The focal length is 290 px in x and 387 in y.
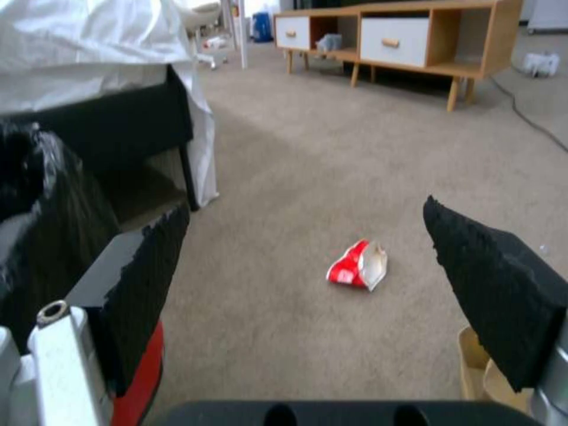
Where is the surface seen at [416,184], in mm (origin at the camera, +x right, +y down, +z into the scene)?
(471, -78, 1020)

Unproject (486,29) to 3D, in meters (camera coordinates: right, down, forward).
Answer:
(1.071, -0.734, 1.515)

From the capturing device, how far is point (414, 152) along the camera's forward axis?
1.218 metres

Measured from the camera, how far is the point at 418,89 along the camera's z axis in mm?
1941

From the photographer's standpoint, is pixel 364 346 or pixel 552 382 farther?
pixel 364 346

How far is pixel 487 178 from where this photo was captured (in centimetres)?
101.4

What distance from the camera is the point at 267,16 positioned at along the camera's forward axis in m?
4.583

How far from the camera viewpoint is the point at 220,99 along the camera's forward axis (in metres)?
2.172

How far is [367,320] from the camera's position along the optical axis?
24.59 inches

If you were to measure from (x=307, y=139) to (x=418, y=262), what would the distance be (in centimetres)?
81.1

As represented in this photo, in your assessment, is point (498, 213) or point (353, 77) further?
point (353, 77)

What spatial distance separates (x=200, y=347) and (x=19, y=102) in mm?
609

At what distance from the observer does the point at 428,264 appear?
2.396 ft

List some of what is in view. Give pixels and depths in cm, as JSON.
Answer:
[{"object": "wrapper", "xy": [357, 273], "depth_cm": 67.2}]

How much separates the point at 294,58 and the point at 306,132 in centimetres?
191.6

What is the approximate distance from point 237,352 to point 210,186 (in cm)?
54.1

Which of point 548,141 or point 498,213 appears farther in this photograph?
point 548,141

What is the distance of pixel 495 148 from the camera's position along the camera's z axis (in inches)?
46.53
